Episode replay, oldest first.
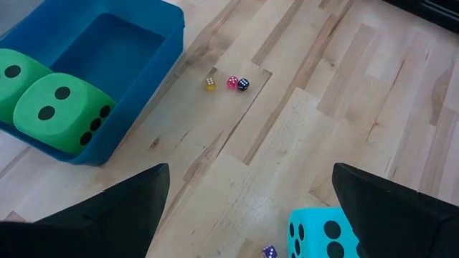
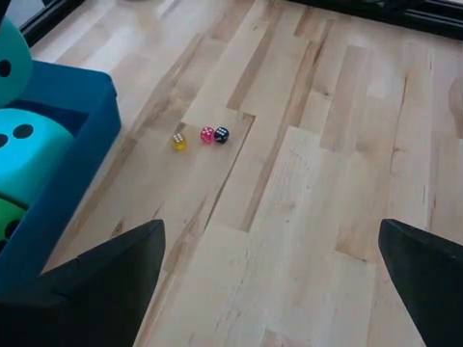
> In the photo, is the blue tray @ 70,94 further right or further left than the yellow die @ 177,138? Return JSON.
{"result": "left"}
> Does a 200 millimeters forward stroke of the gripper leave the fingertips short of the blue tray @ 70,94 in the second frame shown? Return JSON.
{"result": true}
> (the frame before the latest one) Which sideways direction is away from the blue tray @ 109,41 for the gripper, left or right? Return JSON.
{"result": "right"}
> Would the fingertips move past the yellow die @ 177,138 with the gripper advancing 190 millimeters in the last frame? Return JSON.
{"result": false}
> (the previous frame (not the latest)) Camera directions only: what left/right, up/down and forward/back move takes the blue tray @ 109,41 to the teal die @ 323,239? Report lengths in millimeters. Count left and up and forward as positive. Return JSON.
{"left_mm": -292, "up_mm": -253, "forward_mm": -162}
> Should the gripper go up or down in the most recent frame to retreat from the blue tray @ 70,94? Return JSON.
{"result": "down"}
